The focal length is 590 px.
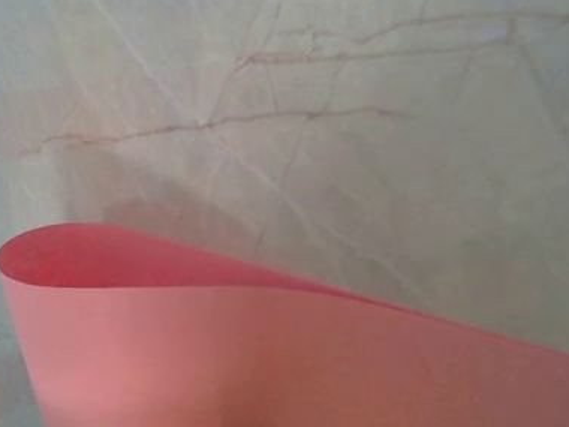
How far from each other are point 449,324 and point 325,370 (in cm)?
1.8

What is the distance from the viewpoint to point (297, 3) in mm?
65

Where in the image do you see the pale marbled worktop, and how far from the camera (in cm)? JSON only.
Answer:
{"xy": [363, 81], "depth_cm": 6.3}

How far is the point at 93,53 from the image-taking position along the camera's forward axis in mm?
86

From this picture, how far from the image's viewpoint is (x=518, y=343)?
5.9cm

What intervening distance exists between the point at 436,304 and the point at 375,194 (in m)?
0.014

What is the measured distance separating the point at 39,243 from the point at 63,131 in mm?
19

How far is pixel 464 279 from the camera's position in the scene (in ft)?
0.204

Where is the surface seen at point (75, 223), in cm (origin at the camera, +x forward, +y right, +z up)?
(9.4, -3.4, -0.2)

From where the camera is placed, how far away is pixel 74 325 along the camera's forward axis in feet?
0.310

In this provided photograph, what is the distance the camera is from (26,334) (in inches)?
4.02

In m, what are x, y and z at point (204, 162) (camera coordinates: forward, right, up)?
(0.079, -0.011, 0.007)

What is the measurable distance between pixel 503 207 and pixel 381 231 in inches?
0.52

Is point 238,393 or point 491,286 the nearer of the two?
point 491,286

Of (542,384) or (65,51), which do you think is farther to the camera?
(65,51)

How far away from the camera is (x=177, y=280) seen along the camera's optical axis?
0.082 meters

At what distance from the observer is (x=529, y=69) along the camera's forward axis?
5.4 cm
